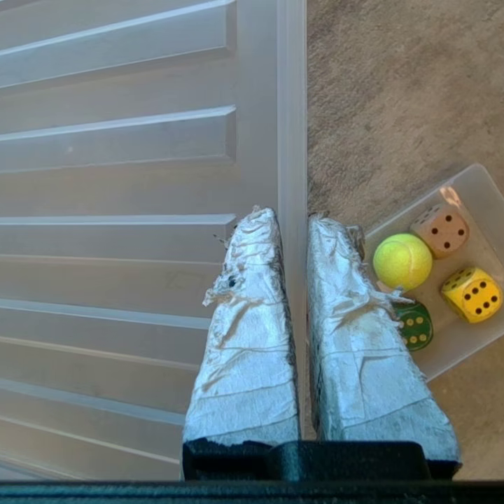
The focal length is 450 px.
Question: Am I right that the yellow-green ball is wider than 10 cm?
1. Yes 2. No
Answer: 2

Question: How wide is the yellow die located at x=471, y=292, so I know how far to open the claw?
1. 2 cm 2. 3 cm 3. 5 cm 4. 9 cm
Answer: 3

